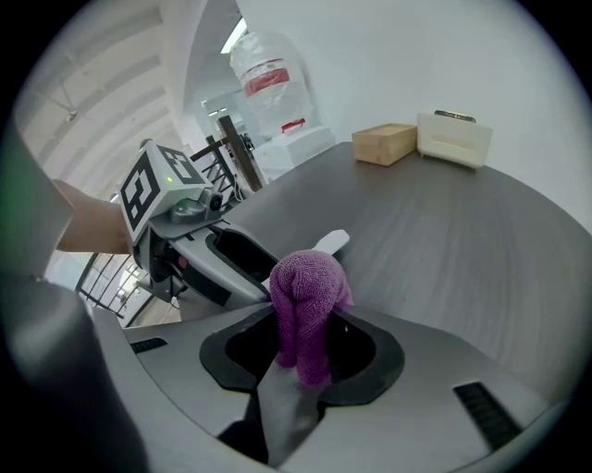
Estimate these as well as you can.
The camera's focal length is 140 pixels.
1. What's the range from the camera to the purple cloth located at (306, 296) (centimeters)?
Estimated at 8 centimeters.
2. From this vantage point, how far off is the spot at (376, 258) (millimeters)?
It's 161 millimeters away.
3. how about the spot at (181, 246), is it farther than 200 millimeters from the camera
No.
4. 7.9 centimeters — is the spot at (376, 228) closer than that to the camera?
No.
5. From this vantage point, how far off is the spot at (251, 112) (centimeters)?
It's 46 centimeters away.
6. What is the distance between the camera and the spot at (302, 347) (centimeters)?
Roughly 8 centimeters.
